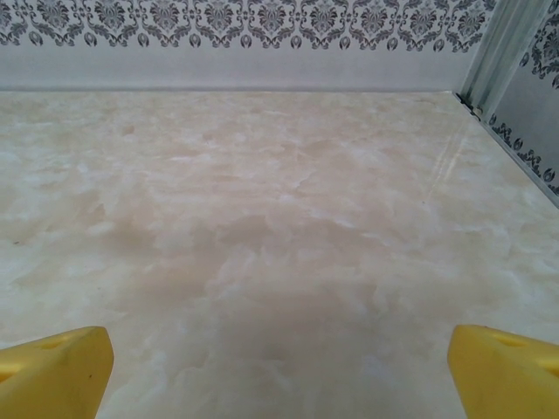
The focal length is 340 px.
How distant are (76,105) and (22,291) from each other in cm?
24.2

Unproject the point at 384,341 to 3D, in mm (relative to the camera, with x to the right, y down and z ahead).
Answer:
(59, 73, 194)

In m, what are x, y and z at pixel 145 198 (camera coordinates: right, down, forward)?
(-0.106, -0.012, 0.270)

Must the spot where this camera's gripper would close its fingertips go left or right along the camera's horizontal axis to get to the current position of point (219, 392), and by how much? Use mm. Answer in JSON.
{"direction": "left", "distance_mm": 31}

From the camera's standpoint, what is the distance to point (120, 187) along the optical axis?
0.278 m

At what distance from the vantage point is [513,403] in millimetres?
70

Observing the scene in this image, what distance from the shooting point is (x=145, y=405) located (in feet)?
0.542

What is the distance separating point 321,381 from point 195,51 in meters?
0.386

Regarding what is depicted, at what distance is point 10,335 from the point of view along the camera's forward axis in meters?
0.187

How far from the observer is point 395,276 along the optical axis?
22.7cm

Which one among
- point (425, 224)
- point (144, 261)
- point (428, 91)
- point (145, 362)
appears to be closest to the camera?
point (145, 362)

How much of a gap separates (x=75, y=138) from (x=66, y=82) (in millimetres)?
151

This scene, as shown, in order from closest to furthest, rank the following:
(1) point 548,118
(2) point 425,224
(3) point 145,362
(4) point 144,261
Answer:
1. (3) point 145,362
2. (4) point 144,261
3. (2) point 425,224
4. (1) point 548,118

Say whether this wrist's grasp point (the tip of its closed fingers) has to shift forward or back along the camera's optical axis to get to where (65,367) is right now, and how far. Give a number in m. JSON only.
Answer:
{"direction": "back", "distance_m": 0.018}

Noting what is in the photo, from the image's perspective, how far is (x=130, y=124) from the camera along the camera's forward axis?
34.8 centimetres

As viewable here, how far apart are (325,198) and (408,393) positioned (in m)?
0.151

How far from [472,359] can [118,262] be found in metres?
0.209

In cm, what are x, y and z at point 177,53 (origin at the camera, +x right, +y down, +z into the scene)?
(-12.3, -19.2, 41.1)

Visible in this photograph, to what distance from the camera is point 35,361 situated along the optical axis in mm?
70

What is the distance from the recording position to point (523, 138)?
0.396m

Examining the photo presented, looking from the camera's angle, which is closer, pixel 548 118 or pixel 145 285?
pixel 145 285

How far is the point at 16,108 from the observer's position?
359 mm

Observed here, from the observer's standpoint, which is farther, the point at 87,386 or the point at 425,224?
the point at 425,224

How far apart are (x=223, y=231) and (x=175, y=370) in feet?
0.326

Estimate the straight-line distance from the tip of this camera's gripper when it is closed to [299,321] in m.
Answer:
0.111

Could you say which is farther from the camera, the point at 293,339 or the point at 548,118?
the point at 548,118

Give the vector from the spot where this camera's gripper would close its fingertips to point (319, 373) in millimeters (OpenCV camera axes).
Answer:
(20, 49, 86)
